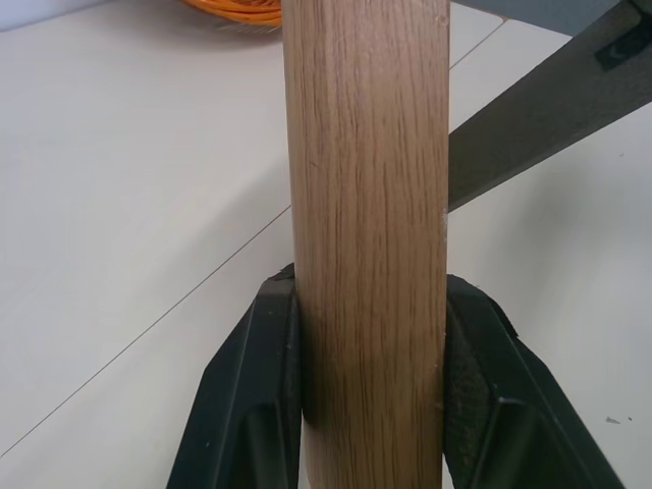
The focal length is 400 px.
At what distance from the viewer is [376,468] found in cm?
7.5

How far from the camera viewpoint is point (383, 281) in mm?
71

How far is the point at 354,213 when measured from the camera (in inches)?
2.84

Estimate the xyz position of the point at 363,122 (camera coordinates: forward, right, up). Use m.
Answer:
(0.072, 0.006, 0.022)

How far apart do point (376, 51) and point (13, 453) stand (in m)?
0.210

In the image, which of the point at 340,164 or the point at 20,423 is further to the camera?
the point at 20,423

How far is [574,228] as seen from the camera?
27.0 cm

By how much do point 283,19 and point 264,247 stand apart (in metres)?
0.172

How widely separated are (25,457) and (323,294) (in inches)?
6.87

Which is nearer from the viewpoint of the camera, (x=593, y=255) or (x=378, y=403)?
(x=378, y=403)

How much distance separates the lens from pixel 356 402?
0.243 feet

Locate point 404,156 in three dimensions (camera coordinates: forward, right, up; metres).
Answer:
(0.073, 0.014, 0.016)

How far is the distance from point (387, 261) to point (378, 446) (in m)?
0.035

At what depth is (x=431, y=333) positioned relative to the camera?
0.073 metres

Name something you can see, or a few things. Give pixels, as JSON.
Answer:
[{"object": "dark grey strip", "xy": [539, 111]}]

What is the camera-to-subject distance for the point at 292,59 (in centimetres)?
7.8

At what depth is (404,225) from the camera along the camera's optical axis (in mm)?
72

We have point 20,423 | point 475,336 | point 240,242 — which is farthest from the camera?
point 240,242
